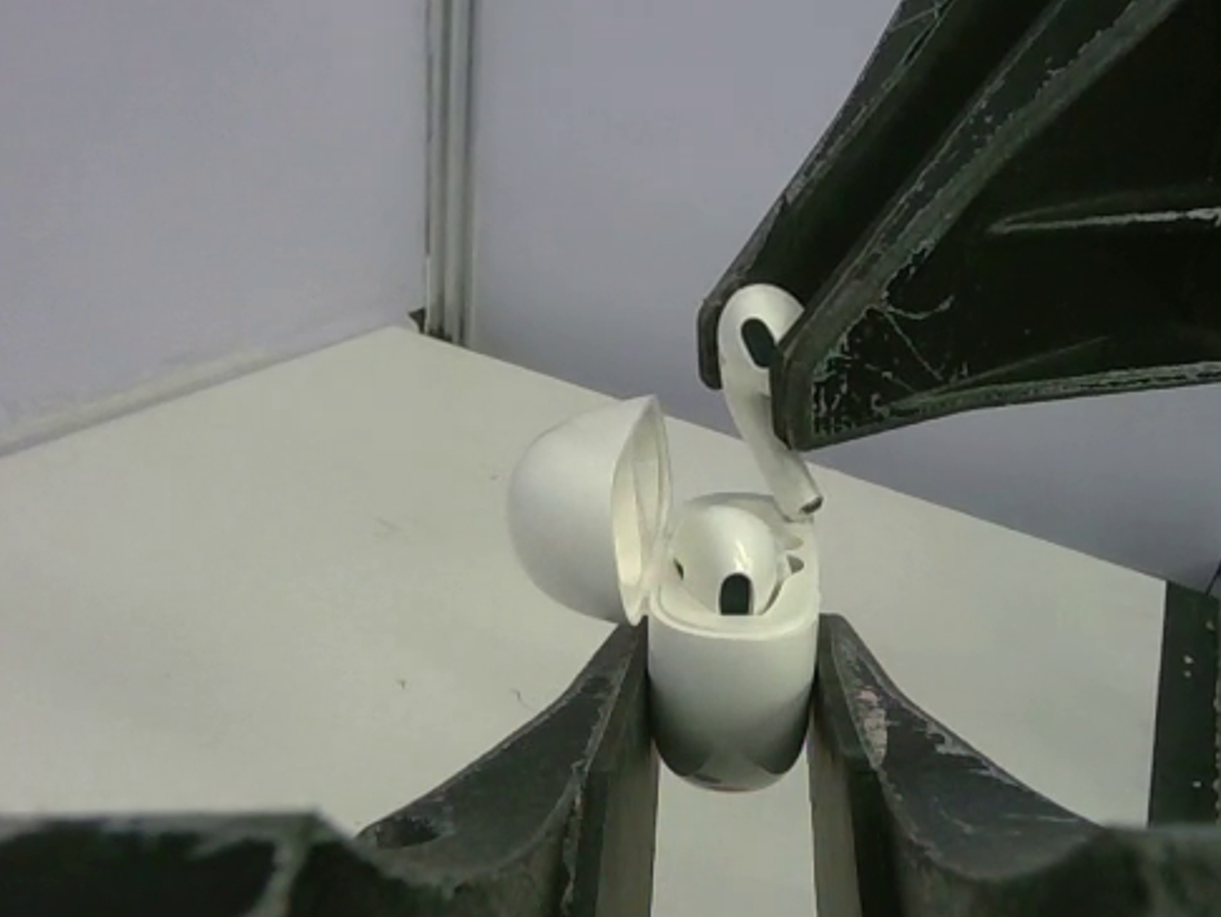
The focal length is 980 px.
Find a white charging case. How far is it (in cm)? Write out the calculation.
Pixel: (596, 516)
Endpoints: (576, 420), (803, 733)
Size in pixels = sqrt((803 - 576)^2 + (733 - 420)^2) = 387 px
Physical size: about 4.7 cm
Distance from the camera = focal length * physical size / size in pixels = 980 * 4.7 / 387 = 11.9 cm
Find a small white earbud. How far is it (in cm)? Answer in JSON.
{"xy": [759, 315], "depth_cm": 12.7}
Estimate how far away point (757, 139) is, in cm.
77.9
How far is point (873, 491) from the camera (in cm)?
76.1
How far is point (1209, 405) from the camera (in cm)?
72.9
